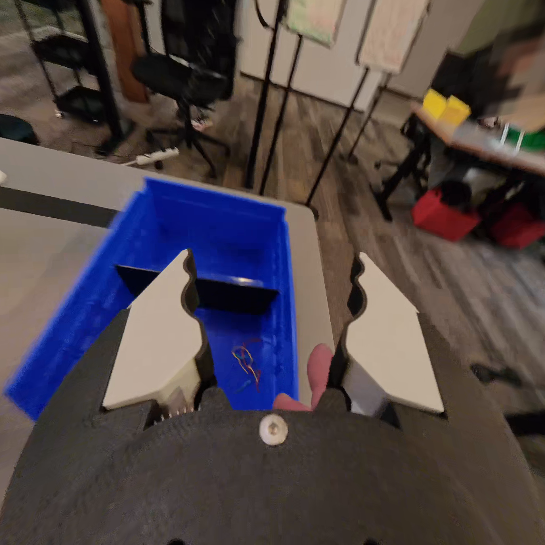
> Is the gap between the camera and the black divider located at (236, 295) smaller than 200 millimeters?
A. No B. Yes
A. No
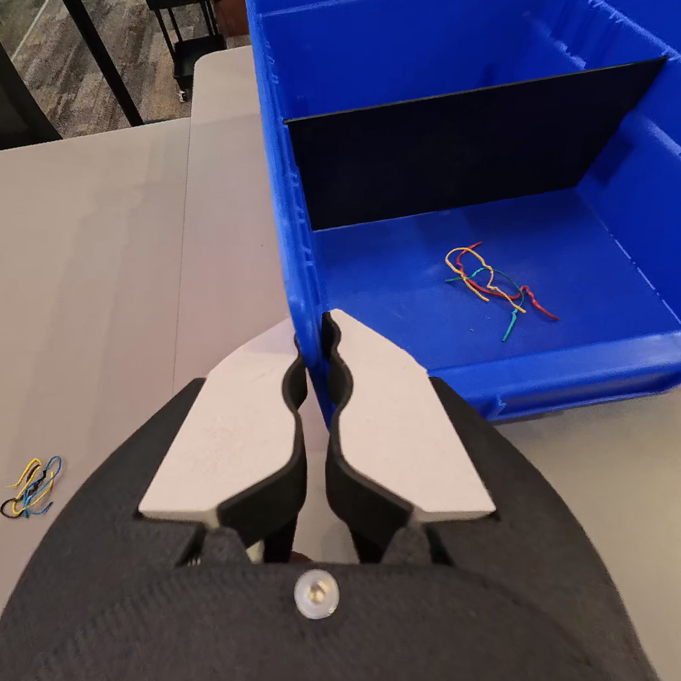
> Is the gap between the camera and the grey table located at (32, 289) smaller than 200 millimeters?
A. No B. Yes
A. No
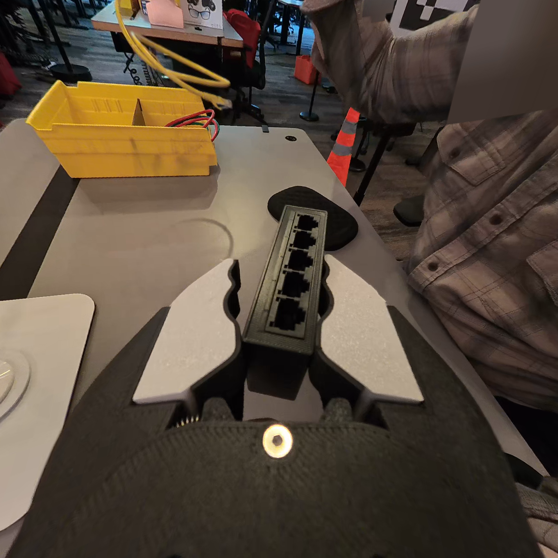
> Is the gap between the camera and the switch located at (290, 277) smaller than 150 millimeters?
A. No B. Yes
B. Yes
